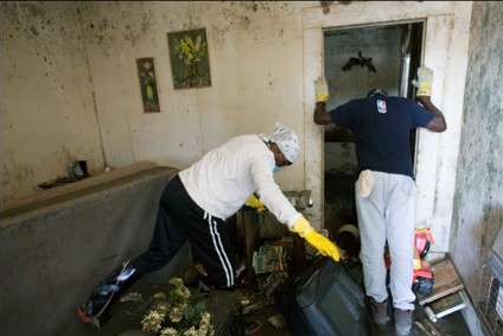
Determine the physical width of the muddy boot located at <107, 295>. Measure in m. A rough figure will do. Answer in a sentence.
To grasp the muddy boot located at <107, 295>, the gripper must open about 0.12 m.
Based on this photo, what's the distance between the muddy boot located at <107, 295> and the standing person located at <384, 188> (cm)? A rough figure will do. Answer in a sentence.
As the crow flies, the muddy boot located at <107, 295> to the standing person located at <384, 188> is 172 cm.
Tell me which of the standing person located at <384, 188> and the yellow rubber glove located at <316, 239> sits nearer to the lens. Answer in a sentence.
Of the standing person located at <384, 188> and the yellow rubber glove located at <316, 239>, the shallower in depth is the yellow rubber glove.
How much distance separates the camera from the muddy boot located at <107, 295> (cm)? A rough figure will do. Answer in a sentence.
Measured from the camera, the muddy boot located at <107, 295> is 187 cm away.
